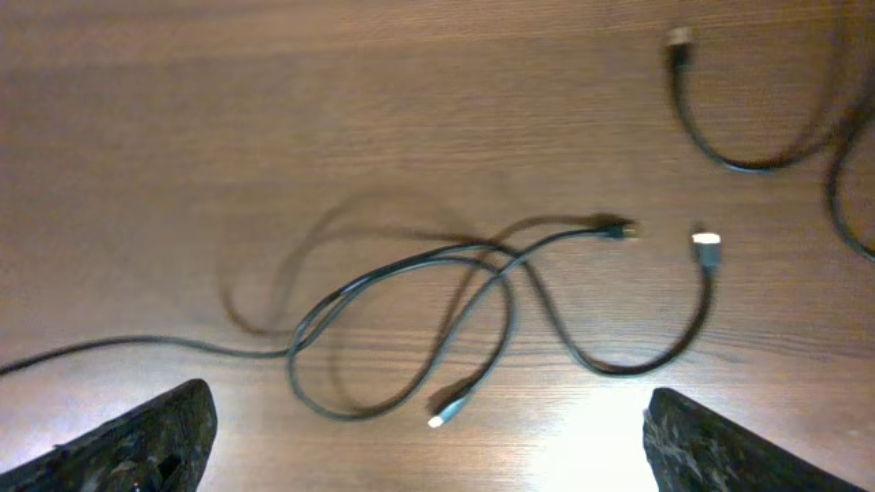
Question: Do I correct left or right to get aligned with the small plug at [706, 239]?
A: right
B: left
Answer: A

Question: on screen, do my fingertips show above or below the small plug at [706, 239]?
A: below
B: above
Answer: A

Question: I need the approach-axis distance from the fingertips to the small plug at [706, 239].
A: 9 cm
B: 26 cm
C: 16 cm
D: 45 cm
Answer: B

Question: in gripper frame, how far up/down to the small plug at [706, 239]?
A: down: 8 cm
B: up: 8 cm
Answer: A

